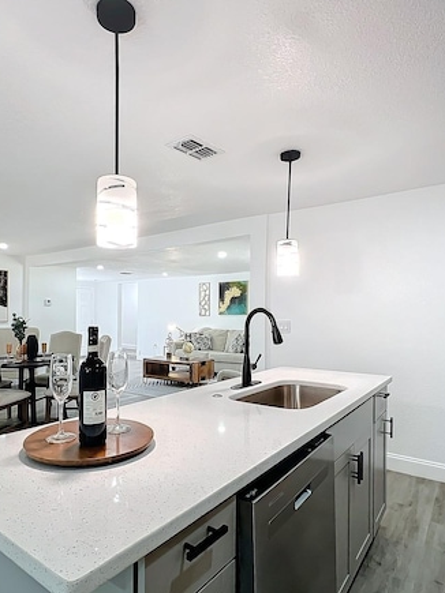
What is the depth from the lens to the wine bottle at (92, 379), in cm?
114.1
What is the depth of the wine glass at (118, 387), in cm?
135.0
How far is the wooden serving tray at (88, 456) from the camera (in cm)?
113.3
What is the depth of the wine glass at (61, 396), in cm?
132.0
